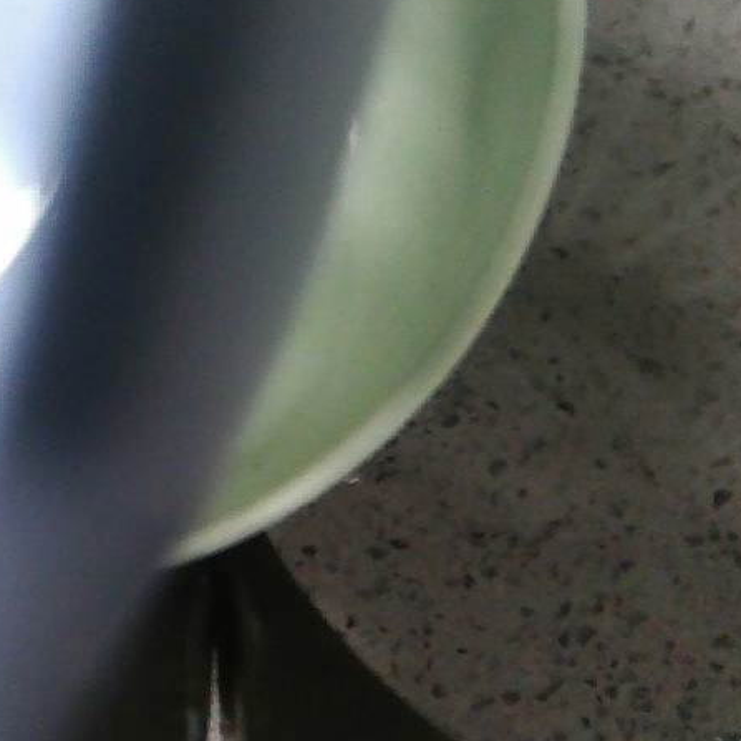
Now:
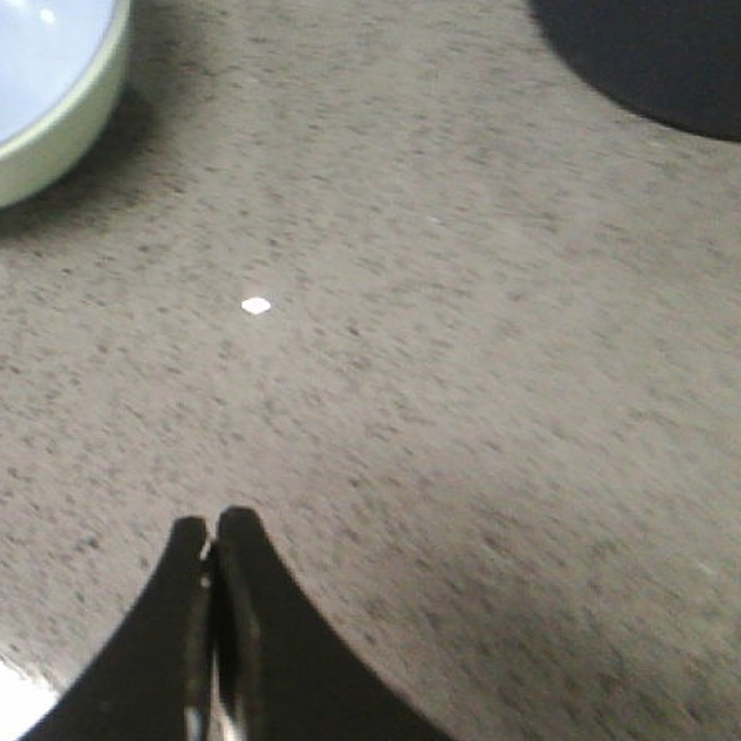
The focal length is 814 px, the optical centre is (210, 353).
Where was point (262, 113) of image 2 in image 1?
out of view
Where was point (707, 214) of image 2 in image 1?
out of view
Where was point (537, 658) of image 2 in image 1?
out of view
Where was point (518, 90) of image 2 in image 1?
out of view
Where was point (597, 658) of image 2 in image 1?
out of view
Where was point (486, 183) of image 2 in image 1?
out of view
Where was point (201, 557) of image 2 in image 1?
on the gripper
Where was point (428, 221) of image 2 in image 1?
out of view
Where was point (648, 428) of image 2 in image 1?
out of view
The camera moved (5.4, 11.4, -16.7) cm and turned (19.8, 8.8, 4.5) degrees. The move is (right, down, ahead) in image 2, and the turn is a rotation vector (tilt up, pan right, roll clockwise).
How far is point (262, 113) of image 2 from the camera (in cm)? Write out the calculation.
Match in image 1: out of view, so can't triangulate
Depth: about 30.6 cm
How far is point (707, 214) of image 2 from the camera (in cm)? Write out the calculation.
Match in image 1: out of view, so can't triangulate
Depth: about 26.6 cm
